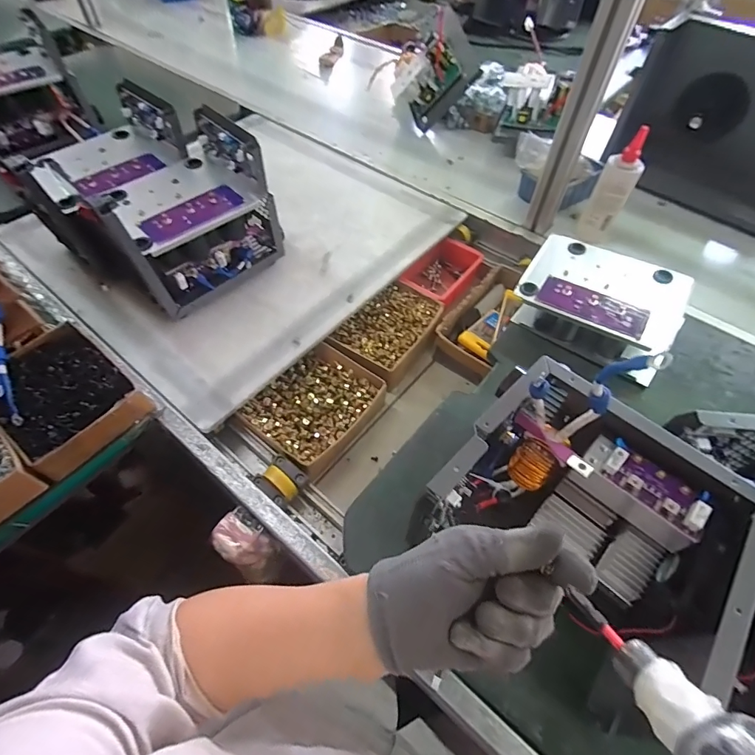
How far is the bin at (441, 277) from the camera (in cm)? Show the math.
Edges: (459, 241), (426, 296)
Physical size ≈ 11.4 cm
Apparent size = √((459 − 426)² + (296 − 241)²) = 64 px
Focal length ≈ 420 px
Distance from the camera = focal length × physical size ÷ apparent size = 420 × 11.4 ÷ 64 = 74.8 cm
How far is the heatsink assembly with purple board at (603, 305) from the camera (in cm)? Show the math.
Edges: (520, 277), (680, 329)
Physical size ≈ 23.6 cm
Apparent size = √((680 − 520)² + (329 − 277)²) = 168 px
Distance from the camera = focal length × physical size ÷ apparent size = 420 × 23.6 ÷ 168 = 59.0 cm
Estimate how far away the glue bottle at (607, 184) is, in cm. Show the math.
Edges: (647, 125), (583, 241)
Physical size ≈ 21.4 cm
Apparent size = √((647 − 583)² + (241 − 125)²) = 132 px
Distance from the camera = focal length × physical size ÷ apparent size = 420 × 21.4 ÷ 132 = 68.1 cm
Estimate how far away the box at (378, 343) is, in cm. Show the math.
Edges: (417, 290), (361, 366)
Physical size ≈ 15.2 cm
Apparent size = √((417 − 361)² + (366 − 290)²) = 94 px
Distance from the camera = focal length × physical size ÷ apparent size = 420 × 15.2 ÷ 94 = 67.9 cm
